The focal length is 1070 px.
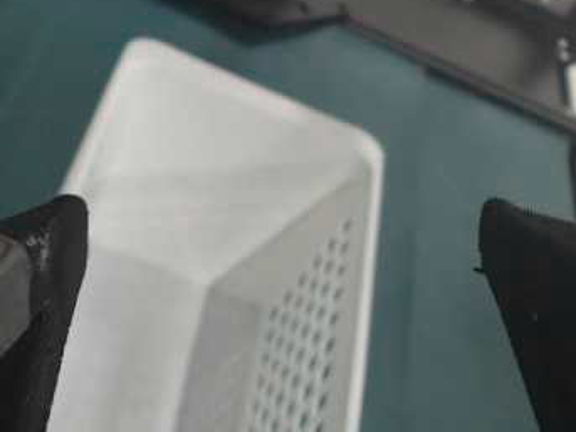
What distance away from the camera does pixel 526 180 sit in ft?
2.624

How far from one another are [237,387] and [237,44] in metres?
0.282

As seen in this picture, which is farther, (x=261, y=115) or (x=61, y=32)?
(x=61, y=32)

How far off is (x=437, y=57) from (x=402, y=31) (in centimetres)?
3.8

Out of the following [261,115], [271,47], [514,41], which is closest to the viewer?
[261,115]

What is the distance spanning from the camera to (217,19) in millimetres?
758

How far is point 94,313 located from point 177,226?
0.066 m

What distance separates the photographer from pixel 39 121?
622 mm

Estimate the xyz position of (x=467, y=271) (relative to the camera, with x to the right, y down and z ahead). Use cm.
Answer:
(11.8, 3.6, 70.3)

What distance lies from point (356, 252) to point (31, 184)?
0.201m

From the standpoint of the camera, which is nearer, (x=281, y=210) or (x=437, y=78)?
(x=281, y=210)

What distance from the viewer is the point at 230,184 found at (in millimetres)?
565

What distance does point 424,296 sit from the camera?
0.670m

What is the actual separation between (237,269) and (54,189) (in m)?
0.111

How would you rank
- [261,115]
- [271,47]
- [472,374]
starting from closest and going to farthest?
1. [261,115]
2. [472,374]
3. [271,47]

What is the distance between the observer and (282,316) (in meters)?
0.558

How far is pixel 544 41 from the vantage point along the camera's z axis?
0.952m

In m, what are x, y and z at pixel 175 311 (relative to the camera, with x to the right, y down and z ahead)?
(-0.061, 0.052, 0.584)

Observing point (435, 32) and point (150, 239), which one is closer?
point (150, 239)

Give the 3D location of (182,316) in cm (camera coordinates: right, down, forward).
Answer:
(-5.7, 5.5, 58.4)

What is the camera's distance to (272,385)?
52.1 cm

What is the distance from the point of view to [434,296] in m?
0.674

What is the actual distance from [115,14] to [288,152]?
0.741ft
